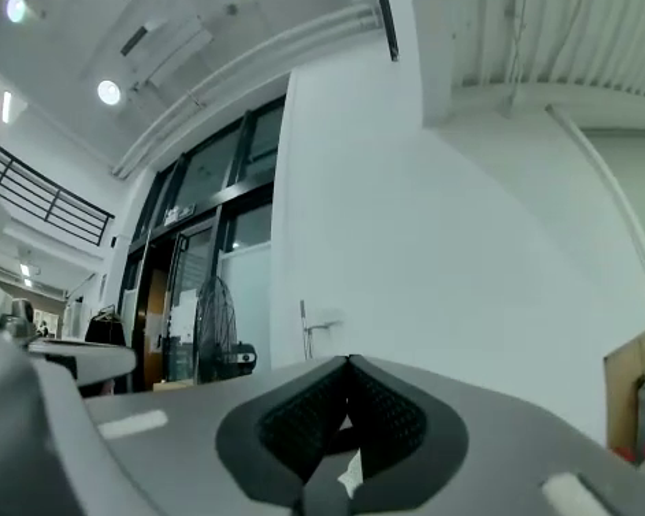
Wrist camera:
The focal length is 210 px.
**Okay, the surface at (259, 225) versus the surface at (380, 137): which one's closer to the camera?**
The surface at (380, 137)

**What distance is there between the surface at (204, 193) and the surface at (321, 130)? Use centimetres.**
194 cm

**Depth estimate for the surface at (523, 299), please. Use centimetres.**
67 cm

**Kindly provide the distance between the surface at (523, 299) and the surface at (504, 104). Use centimetres.**
138 cm

**How far away does the surface at (204, 193) sit from the point where this was shot? Use centimetres.**
264 cm

**Determine whether the surface at (478, 359) or the surface at (504, 104) is closer to the camera.**
The surface at (478, 359)

**If you stretched a string from the surface at (478, 359) straight to the surface at (380, 137), how long would it be? Use centimetres.**
146 cm

**More than 300 cm between the camera and the surface at (321, 130)? Yes or no?**
No

